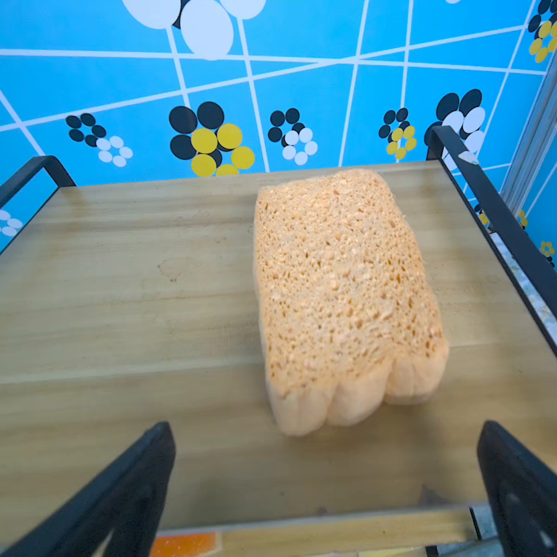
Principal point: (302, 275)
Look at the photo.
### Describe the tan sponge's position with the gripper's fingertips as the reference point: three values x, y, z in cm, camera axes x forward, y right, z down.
(1.0, 1.1, -2.4)

